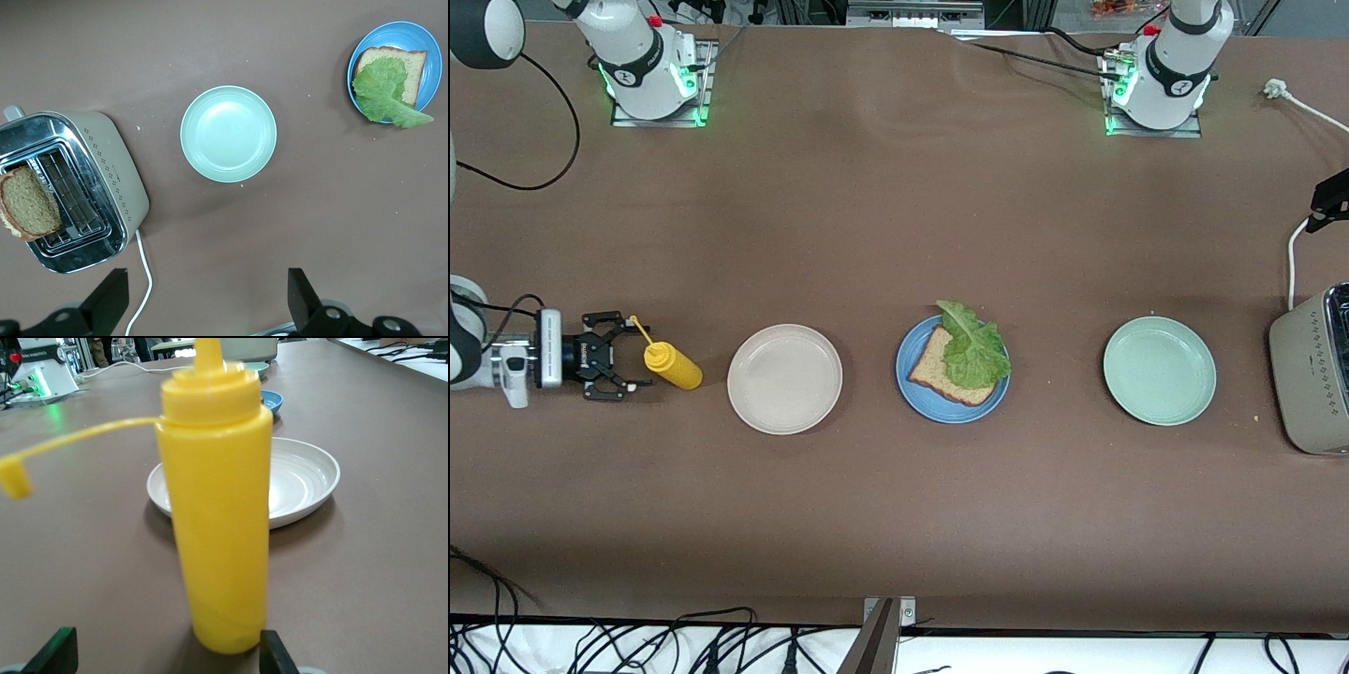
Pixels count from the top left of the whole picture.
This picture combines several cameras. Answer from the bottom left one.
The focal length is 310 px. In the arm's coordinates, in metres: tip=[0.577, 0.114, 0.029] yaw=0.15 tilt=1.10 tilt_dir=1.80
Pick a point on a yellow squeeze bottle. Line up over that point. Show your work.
Yellow squeeze bottle: pixel (222, 530)
Spot straight below the gripper: (181, 668)
Gap right in the picture ≈ 0.034 m
Gap up in the picture ≈ 0.004 m
Picture right, in the arm's axes = (cos(yaw), sin(yaw)) = (cos(0.15), sin(0.15)) = (0.989, 0.149)
Picture up, in the arm's axes = (-sin(yaw), cos(yaw)) = (-0.149, 0.989)
Move = gap right * picture right + gap up * picture up = 0.034 * (0.989, 0.149) + 0.004 * (-0.149, 0.989) = (0.033, 0.009) m
Goal = tip + move = (0.577, 0.114) + (0.033, 0.009) = (0.610, 0.123) m
Distance to move = sqrt(0.033^2 + 0.009^2) = 0.034 m
Lined up to begin with (within 0.02 m)? 0.034 >= 0.02, so no
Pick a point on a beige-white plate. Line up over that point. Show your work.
Beige-white plate: pixel (299, 482)
Spot straight below the gripper: (181, 668)
Gap right in the picture ≈ 0.125 m
Gap up in the picture ≈ 0.191 m
Picture right, in the arm's axes = (cos(yaw), sin(yaw)) = (cos(0.15), sin(0.15)) = (0.989, 0.149)
Picture up, in the arm's axes = (-sin(yaw), cos(yaw)) = (-0.149, 0.989)
Move = gap right * picture right + gap up * picture up = 0.125 * (0.989, 0.149) + 0.191 * (-0.149, 0.989) = (0.095, 0.208) m
Goal = tip + move = (0.577, 0.114) + (0.095, 0.208) = (0.672, 0.322) m
Distance to move = sqrt(0.095^2 + 0.208^2) = 0.229 m
Lined up to begin with (within 0.02 m)? 0.229 >= 0.02, so no
